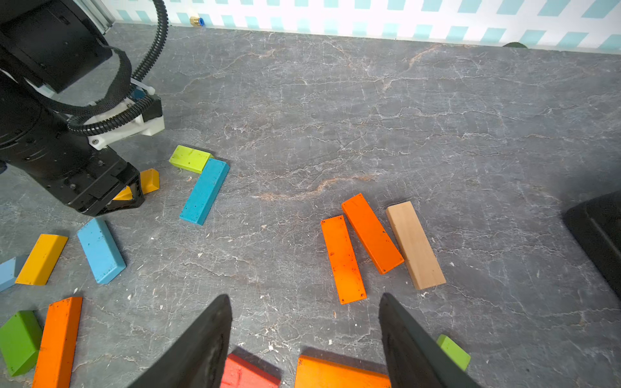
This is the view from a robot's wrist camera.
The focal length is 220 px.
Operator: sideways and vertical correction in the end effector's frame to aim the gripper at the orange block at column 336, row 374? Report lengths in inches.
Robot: It's 1.2 inches right and 6.1 inches down.
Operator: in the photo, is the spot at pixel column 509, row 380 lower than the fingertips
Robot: Yes.
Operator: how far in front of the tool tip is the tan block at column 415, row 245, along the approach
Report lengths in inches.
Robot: Around 5.3 inches to go.
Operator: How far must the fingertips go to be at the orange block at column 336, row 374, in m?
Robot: 0.166 metres.
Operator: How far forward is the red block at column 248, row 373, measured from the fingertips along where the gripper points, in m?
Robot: 0.054 metres from the fingertips.
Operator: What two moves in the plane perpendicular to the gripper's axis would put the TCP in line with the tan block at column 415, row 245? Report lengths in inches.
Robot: Shift 4.9 inches right and 3.1 inches down.
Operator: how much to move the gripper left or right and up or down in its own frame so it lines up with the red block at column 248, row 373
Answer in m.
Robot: It's 0.057 metres left and 0.163 metres down in the gripper's frame.
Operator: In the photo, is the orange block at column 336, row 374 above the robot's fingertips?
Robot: No.
